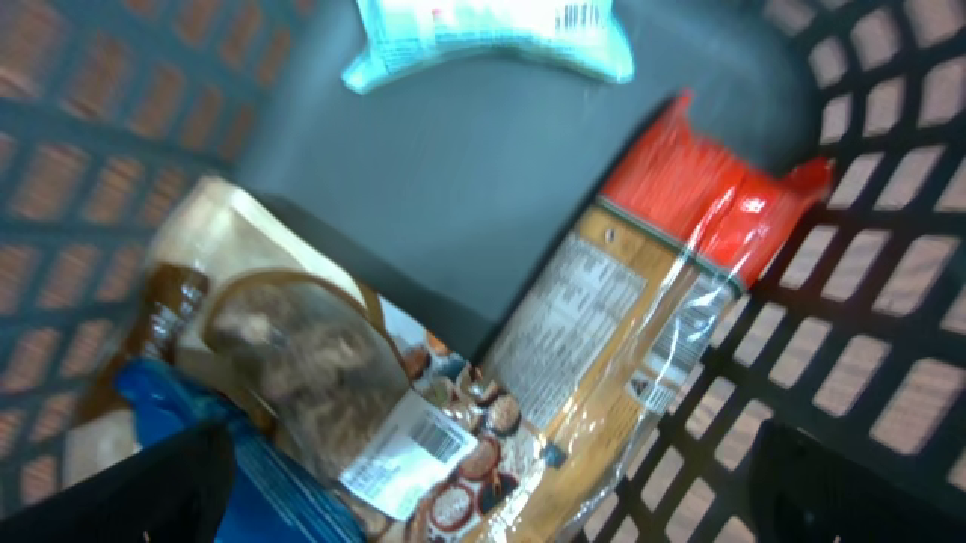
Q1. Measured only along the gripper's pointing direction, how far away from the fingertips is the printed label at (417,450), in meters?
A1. 0.087

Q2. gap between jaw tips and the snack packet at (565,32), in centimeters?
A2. 16.9

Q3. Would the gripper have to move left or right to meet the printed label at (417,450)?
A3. left

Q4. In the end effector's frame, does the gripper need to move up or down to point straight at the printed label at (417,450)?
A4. down

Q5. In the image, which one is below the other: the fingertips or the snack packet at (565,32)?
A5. the fingertips

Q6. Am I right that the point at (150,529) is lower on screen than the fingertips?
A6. yes

